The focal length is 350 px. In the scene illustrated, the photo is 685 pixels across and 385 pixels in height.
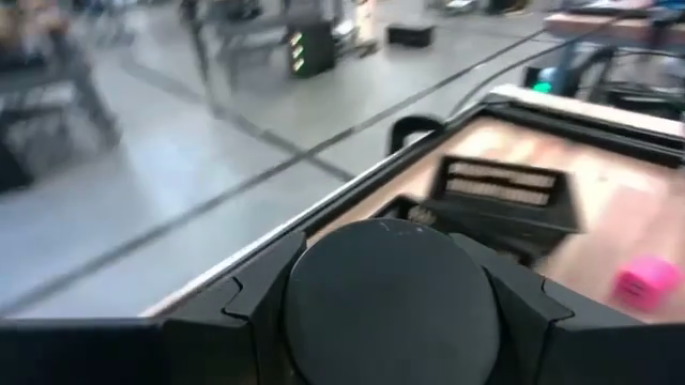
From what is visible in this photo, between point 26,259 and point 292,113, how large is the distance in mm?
1956

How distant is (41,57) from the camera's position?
7.880 feet

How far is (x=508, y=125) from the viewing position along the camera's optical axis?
66.6cm

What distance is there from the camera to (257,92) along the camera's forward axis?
3.404m

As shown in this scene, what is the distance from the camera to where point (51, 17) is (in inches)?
92.61

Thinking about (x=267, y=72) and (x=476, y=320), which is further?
(x=267, y=72)

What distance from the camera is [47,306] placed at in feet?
4.850

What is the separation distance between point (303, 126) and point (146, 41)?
3.215 metres

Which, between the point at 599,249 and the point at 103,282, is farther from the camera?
the point at 103,282

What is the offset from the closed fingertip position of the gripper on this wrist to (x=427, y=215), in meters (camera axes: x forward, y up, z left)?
(0.273, -0.001, -0.081)

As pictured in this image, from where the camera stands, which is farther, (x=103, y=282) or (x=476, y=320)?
(x=103, y=282)

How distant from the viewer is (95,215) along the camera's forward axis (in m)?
2.003

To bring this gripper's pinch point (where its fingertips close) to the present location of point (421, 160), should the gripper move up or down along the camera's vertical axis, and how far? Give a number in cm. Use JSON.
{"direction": "up", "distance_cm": 7.8}

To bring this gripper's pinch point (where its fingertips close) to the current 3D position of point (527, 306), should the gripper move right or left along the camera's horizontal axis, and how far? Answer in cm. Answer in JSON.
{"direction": "right", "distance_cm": 2.5}

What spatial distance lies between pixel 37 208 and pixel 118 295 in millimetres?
1153

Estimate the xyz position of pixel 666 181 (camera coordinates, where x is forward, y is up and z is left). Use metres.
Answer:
(0.489, 0.022, -0.457)

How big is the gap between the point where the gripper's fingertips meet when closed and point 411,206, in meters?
0.293

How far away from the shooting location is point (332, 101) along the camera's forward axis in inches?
120.84

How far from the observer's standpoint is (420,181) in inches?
20.72

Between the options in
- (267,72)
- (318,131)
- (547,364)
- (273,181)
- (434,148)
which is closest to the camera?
(547,364)

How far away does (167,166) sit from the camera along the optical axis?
241.7cm

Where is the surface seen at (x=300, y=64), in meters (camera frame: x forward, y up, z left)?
(3.432, 1.311, 0.444)

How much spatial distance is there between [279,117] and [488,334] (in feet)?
9.765

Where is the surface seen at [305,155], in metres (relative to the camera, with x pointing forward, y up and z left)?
(2.387, 0.283, 0.271)

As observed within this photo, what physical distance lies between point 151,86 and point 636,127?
4098mm

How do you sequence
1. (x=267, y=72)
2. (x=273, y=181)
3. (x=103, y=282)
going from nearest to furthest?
(x=103, y=282)
(x=273, y=181)
(x=267, y=72)

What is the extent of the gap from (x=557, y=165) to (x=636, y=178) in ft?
0.337
